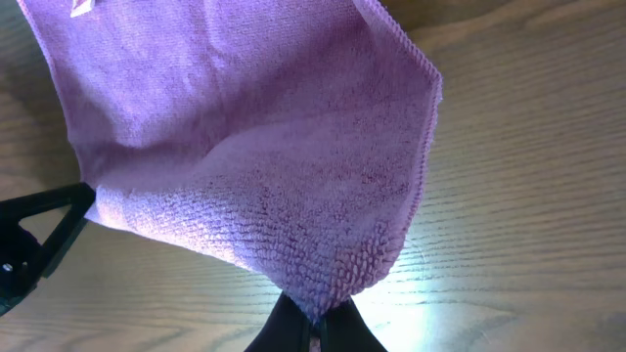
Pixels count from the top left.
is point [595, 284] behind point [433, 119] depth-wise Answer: yes
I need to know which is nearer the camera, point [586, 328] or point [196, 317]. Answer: Point [586, 328], by the look of it.
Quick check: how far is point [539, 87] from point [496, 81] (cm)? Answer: The distance is about 2.2 centimeters.
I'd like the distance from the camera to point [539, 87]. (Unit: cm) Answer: Maybe 17.2 centimeters.
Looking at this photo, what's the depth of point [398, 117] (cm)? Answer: Point [398, 117] sits about 16.6 centimeters away.
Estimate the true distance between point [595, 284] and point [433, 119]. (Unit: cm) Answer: Approximately 15.1 centimeters.
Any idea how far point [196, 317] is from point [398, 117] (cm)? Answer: I'd say 26.0 centimeters.
